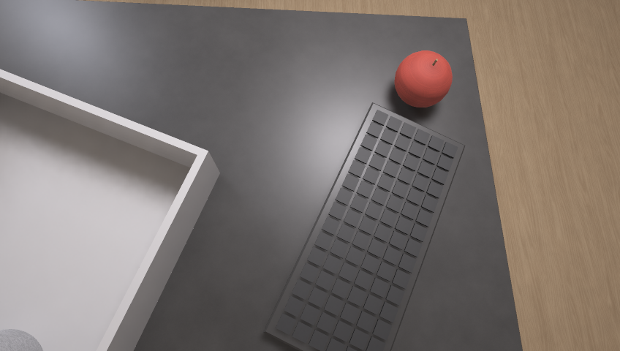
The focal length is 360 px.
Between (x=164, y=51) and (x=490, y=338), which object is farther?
(x=164, y=51)

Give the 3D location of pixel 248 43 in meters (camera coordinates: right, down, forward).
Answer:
(-0.083, -0.179, 0.485)

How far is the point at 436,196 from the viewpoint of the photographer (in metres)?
0.43

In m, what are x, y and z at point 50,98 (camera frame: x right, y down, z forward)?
(-0.264, -0.079, 0.365)

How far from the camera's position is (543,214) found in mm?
1248

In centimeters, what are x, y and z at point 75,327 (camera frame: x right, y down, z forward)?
(-24.0, 15.6, 36.7)

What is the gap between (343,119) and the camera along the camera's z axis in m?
0.46

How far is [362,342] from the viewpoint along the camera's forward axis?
14.68 inches

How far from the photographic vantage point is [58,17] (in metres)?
0.47

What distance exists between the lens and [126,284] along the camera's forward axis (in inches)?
15.09

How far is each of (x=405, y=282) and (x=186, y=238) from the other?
24.7 centimetres

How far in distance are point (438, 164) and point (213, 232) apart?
280 millimetres

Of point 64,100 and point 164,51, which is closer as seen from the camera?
point 64,100

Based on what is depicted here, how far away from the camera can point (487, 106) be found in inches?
53.36

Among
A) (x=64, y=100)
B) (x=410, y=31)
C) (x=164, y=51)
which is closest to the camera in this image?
(x=64, y=100)

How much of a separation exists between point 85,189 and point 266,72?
0.26 metres

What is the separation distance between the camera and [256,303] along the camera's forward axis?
39.1 centimetres

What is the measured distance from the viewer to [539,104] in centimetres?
137.7

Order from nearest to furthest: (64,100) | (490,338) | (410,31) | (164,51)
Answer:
(64,100)
(490,338)
(164,51)
(410,31)

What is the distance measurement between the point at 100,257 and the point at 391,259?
1.045 ft

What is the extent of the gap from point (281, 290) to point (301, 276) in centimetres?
3.1

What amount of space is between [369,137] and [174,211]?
0.787ft
